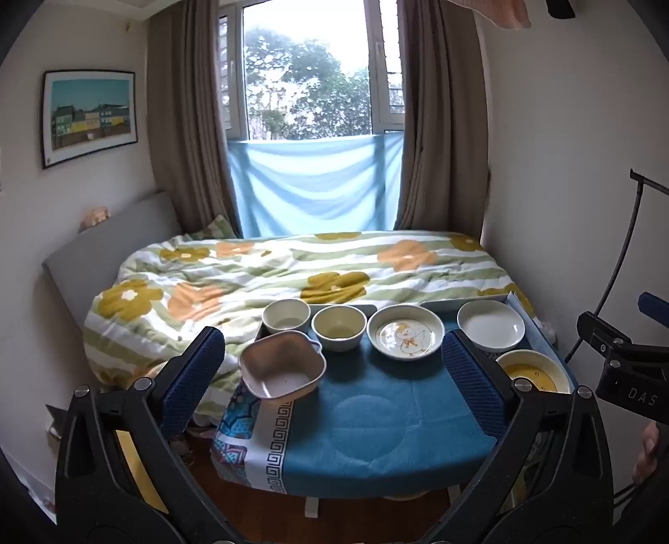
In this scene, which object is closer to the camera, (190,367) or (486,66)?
(190,367)

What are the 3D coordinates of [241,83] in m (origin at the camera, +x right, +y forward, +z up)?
(-0.638, 1.368, 1.171)

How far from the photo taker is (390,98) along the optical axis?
4.712ft

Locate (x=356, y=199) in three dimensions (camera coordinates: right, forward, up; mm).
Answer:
(141, 1720, 386)

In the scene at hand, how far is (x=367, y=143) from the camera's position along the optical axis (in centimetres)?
155.5

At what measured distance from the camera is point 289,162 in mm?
1617

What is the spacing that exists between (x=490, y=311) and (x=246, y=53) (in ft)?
6.50

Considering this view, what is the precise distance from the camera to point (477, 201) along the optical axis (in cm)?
141.5

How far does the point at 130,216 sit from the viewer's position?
111.9 cm

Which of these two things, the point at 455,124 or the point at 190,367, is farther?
the point at 455,124

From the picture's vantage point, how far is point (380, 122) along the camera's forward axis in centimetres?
150.4

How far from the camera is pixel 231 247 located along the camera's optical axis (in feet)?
4.65

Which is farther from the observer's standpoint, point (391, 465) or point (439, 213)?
point (439, 213)

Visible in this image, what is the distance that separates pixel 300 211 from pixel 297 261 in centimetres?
58.6

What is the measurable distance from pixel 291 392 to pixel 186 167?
66.48 inches

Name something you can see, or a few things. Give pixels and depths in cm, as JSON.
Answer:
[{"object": "white bowl", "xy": [287, 315], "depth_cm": 61.8}, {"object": "pink square bowl", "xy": [281, 365], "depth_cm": 50.0}, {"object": "duck-print plate", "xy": [405, 331], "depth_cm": 57.3}, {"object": "blue cloth", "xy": [376, 423], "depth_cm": 36.1}, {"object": "yellow bear plate", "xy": [533, 372], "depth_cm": 37.4}, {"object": "plain white plate", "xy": [490, 324], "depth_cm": 53.6}]

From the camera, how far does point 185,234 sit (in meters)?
1.67

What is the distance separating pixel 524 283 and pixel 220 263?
1.54 m
